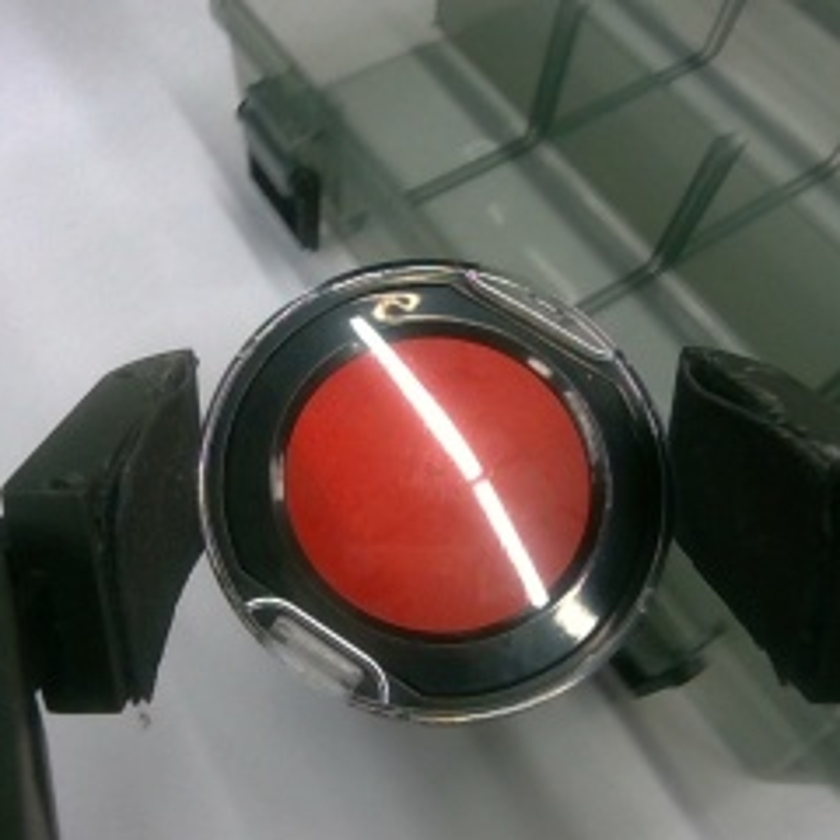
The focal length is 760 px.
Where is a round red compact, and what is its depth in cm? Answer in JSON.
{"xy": [435, 474], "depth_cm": 9.0}
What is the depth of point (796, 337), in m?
0.16
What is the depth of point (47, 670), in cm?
6.9
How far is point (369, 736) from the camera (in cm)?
13.8
